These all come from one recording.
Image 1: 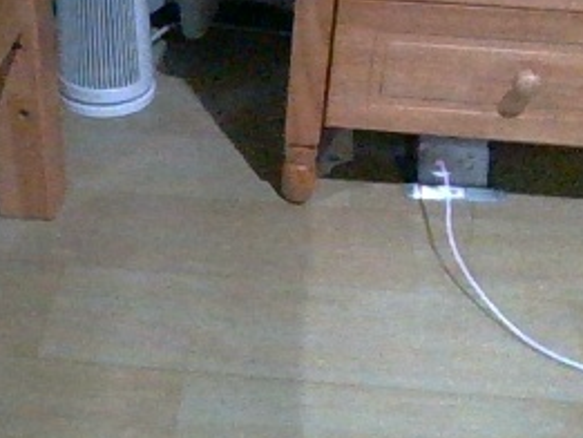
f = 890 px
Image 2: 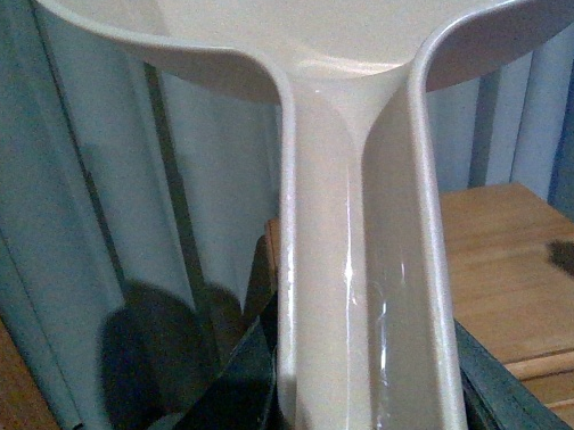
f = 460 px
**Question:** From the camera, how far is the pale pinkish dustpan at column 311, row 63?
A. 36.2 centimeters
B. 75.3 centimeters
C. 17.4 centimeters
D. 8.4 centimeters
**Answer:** C.

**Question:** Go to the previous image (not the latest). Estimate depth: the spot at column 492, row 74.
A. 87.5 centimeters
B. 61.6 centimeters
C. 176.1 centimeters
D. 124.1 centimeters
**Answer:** A.

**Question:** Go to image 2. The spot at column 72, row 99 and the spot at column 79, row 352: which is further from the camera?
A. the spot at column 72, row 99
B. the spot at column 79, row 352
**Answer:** B.

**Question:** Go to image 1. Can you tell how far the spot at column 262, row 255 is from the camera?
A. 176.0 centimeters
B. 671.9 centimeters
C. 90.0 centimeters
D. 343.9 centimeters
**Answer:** C.

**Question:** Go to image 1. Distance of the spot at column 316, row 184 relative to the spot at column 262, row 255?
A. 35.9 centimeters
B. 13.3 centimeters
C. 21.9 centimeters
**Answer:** B.

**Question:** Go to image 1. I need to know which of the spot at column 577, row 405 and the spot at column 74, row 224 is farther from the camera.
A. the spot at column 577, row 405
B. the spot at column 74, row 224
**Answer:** B.

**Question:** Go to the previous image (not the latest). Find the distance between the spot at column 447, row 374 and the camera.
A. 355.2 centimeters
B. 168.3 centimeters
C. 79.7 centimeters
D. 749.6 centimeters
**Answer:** C.

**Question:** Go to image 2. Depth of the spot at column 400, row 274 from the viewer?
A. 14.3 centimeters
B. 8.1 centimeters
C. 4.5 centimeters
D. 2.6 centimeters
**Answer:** B.

